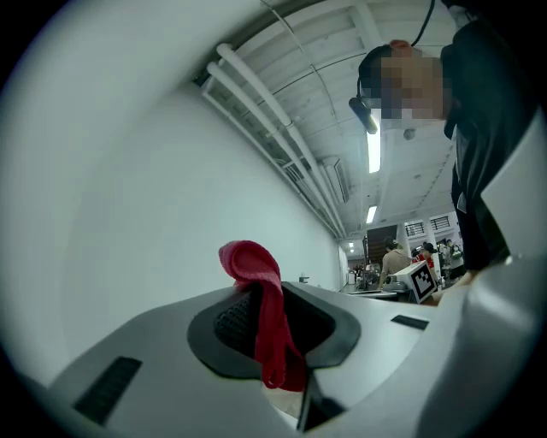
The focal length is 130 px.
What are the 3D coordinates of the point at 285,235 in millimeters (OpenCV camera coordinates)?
(139, 201, 1446)

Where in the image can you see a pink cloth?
(272, 313)

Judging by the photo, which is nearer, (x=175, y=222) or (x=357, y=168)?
(x=175, y=222)

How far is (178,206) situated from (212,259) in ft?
1.211

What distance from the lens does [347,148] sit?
1.451 metres

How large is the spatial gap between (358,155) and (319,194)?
83.1 cm

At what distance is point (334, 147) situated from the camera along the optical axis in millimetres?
1480

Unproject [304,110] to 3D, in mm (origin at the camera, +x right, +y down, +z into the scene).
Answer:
(333, -1154, 1129)

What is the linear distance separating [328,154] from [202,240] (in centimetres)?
179.5

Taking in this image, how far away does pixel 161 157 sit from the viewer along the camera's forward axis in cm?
53.3

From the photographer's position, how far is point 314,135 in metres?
1.381

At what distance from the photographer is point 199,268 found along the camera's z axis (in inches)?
25.64

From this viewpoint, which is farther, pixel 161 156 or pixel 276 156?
pixel 276 156

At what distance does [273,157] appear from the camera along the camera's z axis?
144.6 centimetres

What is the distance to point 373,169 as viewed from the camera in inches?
57.08

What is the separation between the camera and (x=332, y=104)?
101.1 cm

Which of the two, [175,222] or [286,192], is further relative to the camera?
[286,192]

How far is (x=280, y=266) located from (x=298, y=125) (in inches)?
62.55
